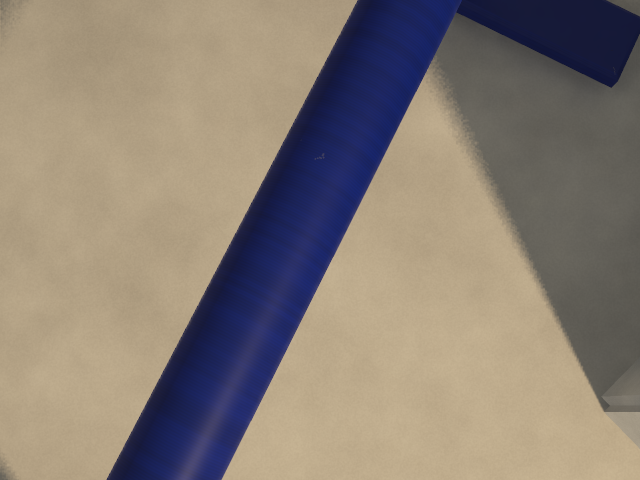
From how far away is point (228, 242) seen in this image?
389mm

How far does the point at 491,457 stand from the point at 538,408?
27mm

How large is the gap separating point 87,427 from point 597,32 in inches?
10.10

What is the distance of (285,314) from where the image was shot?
0.204 meters

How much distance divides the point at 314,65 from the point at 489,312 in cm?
12.3

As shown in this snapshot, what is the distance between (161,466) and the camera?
19.4cm

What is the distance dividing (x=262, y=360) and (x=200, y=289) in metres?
0.186

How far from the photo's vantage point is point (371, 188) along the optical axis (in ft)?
1.297

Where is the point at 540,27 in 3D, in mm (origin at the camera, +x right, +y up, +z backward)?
(90, 86, -398)

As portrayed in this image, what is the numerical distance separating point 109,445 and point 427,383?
12.5cm

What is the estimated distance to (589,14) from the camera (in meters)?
0.400

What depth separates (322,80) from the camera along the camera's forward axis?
215mm

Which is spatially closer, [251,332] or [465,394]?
[251,332]

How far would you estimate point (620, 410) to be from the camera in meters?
0.368

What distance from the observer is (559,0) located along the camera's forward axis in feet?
1.314

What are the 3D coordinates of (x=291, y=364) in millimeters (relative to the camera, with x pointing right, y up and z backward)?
(-11, -49, -382)

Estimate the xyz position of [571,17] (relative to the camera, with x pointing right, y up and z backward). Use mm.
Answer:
(103, 91, -399)

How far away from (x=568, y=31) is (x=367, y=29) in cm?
21.0

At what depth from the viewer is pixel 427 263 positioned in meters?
0.391

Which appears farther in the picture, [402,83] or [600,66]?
[600,66]
